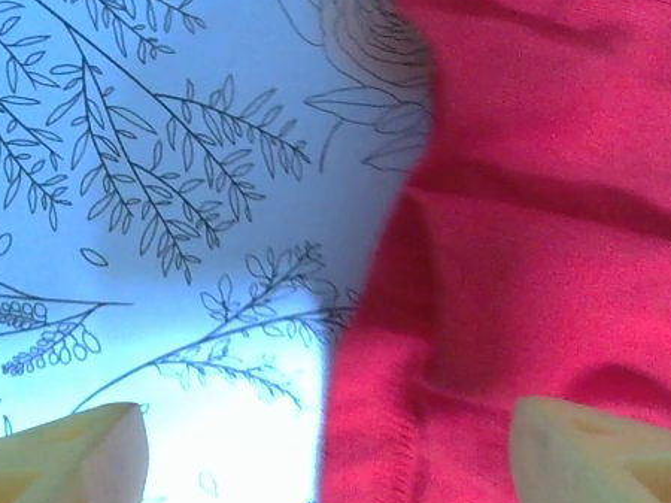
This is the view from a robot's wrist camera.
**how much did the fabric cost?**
i can't tell what it cost from a photo.

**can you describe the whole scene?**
a rumpled red cloth covers the right side of the view, with folds and a line of stitching near its edge. on the left is a pale surface with line drawings of leafy sprigs and part of a flower. two yellowish gripper fingers poke in at the bottom corners.

**Give the straight-line distance between the shirt seen at 580,151 and the tool tip. Roughly is fine.**
0.08 meters

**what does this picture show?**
it shows a piece of red fabric lying on a white surface printed with dark leafy branches, with gripper fingertips at the bottom.

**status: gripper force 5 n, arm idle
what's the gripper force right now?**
5 n

